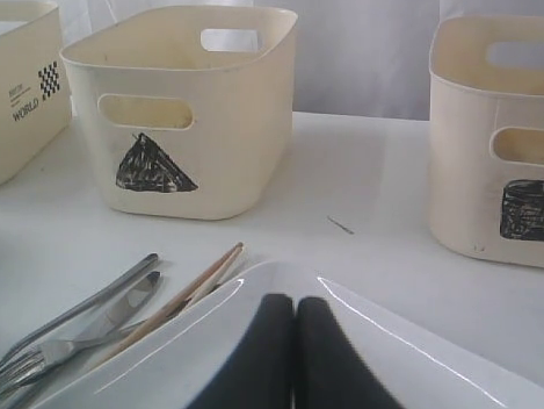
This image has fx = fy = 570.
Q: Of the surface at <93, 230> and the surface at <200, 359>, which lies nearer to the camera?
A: the surface at <200, 359>
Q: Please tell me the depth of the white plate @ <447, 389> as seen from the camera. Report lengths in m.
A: 0.34 metres
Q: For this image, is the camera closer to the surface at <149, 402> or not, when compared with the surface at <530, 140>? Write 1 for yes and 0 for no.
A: 1
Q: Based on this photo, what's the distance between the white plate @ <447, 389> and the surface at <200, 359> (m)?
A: 0.15 metres
